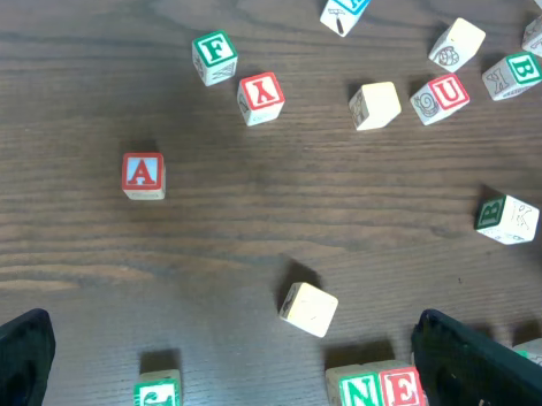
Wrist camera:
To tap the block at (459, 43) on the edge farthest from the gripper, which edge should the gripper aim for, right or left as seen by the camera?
right
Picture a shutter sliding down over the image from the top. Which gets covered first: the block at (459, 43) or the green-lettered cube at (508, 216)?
the block
